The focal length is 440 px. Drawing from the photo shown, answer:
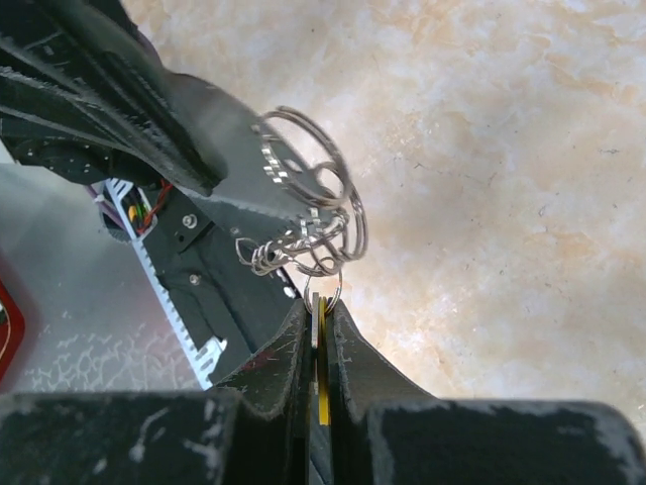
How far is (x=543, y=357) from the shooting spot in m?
0.269

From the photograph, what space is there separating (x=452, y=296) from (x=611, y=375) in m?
0.103

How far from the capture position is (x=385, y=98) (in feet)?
1.102

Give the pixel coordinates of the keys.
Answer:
[319,338]

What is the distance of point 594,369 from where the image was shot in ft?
0.836

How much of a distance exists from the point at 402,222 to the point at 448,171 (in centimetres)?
4.9

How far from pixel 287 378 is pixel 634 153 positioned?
0.888 ft

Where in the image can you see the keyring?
(285,182)

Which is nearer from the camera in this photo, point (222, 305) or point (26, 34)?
point (26, 34)

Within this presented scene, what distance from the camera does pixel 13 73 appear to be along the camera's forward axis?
11.2 cm

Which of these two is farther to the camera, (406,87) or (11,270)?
(11,270)

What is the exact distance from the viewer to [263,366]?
8.8 centimetres

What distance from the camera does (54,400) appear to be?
0.111ft

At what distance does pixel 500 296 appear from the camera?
28.4 cm

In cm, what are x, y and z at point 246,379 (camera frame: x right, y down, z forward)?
(-1.4, 2.5, 8.0)

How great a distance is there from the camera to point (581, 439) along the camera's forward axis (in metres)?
0.031

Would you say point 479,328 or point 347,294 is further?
point 347,294

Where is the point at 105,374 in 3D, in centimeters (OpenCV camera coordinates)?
(-22.5, 13.7, 45.4)

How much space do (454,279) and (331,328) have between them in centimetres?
20.9
